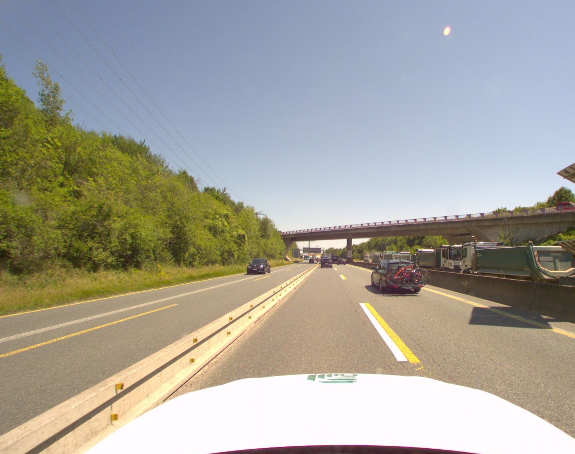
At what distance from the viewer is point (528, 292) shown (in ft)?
27.3

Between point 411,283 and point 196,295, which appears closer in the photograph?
point 411,283

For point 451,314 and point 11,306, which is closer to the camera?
point 451,314

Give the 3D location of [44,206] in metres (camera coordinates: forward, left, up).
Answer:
(17.49, 11.89, 0.89)

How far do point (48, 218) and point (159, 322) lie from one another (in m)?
13.5

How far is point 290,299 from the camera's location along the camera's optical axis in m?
11.4

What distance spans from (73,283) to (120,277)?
327 centimetres

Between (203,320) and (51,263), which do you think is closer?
(203,320)

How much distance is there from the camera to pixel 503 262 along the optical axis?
1578 cm

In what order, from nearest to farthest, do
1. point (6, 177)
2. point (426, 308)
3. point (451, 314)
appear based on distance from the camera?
1. point (451, 314)
2. point (426, 308)
3. point (6, 177)

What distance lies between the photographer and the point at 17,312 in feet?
34.1

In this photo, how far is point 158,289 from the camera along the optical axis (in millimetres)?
17114

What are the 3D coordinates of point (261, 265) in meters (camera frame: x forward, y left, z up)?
(31.97, 2.44, -3.91)

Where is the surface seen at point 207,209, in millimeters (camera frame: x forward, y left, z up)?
(43411, 10222, 2124)

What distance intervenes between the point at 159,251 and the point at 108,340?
64.9ft

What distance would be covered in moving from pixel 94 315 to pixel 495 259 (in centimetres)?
1890

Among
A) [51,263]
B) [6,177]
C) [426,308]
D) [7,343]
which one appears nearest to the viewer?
[7,343]

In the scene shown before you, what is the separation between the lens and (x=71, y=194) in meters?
22.3

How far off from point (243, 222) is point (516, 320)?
52770 millimetres

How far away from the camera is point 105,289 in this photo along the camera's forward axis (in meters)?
15.1

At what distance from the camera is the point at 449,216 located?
56.7 m

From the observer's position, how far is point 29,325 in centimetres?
810

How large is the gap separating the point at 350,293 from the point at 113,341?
8835 mm
